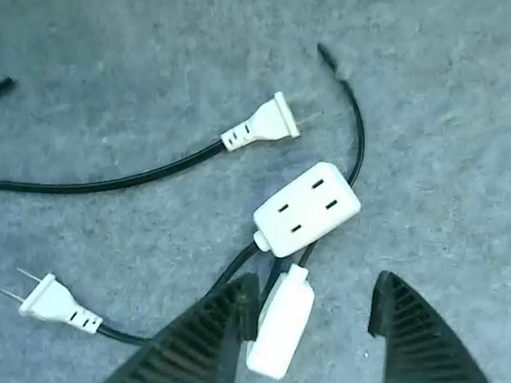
A grasp on the white outlet block requires a jaw opening of about 3.1cm.
The estimated length of the white outlet block is 5.1cm.
The z-distance from the camera to the white outlet block is 20.2cm.
